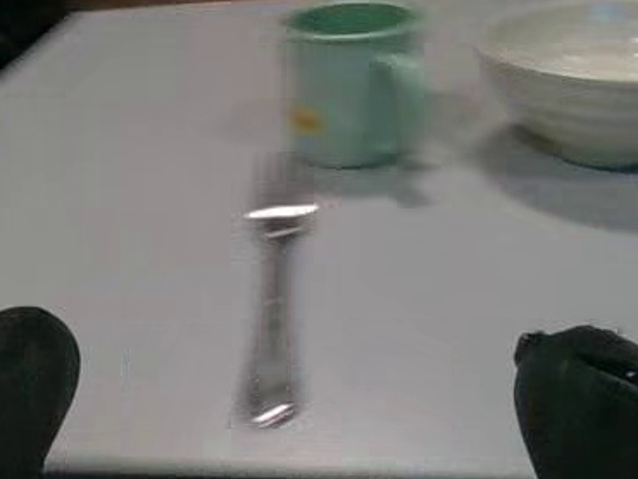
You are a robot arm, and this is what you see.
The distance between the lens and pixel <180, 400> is 0.27 metres.
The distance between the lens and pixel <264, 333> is 0.30 metres.
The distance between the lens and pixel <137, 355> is 0.29 metres.
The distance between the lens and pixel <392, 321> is 0.31 metres.
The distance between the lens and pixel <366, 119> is 0.41 metres.
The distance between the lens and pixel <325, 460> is 0.24 metres.
